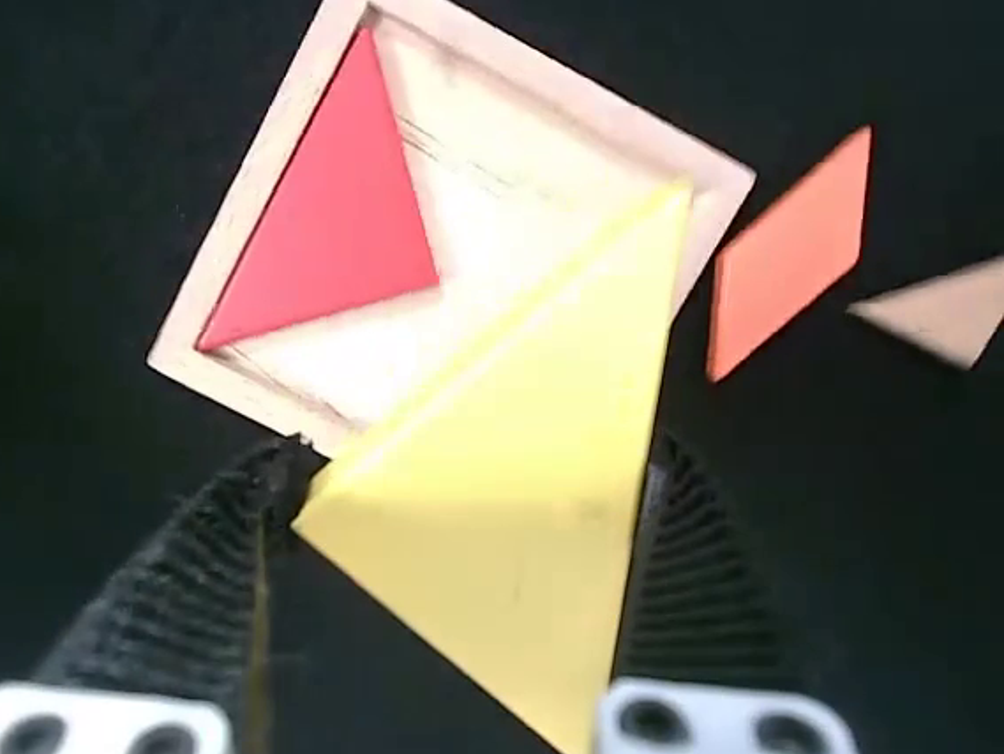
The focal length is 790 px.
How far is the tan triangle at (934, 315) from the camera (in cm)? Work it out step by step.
Actual span ≈ 2.3 cm
Edge pixels: (924, 282), (950, 362)
Apparent span = √((950 - 924)² + (362 - 282)²) = 84 px
Distance = focal length × actual span / apparent span = 790 × 2.3 / 84 = 21.6 cm
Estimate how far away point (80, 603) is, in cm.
23.6
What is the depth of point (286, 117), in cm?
21.3
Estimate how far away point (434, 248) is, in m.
0.220
